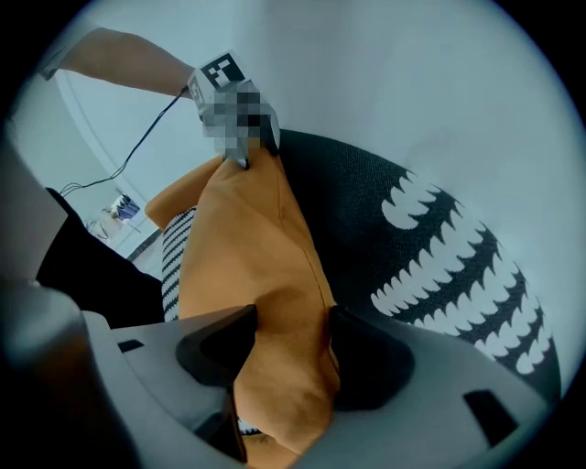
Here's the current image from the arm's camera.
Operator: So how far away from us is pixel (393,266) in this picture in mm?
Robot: Seen from the camera, pixel (393,266) lies at a depth of 157mm.
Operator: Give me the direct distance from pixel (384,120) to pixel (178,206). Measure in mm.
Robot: The estimated distance from pixel (178,206) to pixel (384,120) is 874mm.
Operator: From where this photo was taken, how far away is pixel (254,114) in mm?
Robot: Along the camera's viewing axis, pixel (254,114) is 196mm out.
